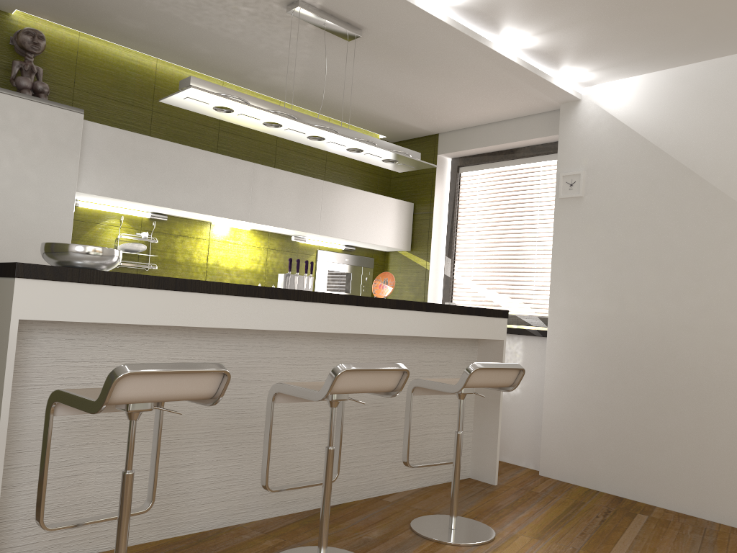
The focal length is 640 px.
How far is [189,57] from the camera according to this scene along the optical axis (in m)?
4.27

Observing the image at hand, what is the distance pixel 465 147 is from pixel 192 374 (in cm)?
395

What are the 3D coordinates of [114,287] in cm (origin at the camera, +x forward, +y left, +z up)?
(242, 96, -4)

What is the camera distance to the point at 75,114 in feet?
11.8

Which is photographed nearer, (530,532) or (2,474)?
(2,474)

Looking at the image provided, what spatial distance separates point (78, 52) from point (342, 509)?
3.24 metres

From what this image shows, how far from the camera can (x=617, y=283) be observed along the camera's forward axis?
13.8ft

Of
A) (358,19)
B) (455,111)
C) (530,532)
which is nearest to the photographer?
(530,532)

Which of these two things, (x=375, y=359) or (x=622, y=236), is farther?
(x=622, y=236)

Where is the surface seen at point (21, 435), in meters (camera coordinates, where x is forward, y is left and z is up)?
(2.39, 1.30, -0.60)

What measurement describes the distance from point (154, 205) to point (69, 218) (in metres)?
0.59

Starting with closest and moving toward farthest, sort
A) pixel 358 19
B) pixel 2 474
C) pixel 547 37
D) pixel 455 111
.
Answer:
pixel 2 474, pixel 358 19, pixel 547 37, pixel 455 111

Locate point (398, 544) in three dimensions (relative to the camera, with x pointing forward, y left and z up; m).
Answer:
(2.93, -0.14, -1.23)

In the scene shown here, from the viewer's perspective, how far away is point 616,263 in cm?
423

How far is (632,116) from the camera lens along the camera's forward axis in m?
4.24

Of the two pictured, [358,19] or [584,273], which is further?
[584,273]

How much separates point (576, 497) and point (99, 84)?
402cm

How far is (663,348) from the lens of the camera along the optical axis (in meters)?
3.97

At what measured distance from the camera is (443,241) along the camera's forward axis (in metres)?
5.69

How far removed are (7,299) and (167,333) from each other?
2.29 ft

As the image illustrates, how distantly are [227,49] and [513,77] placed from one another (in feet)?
6.15

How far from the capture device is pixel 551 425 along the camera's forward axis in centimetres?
446

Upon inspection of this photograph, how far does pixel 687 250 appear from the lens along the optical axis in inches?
154
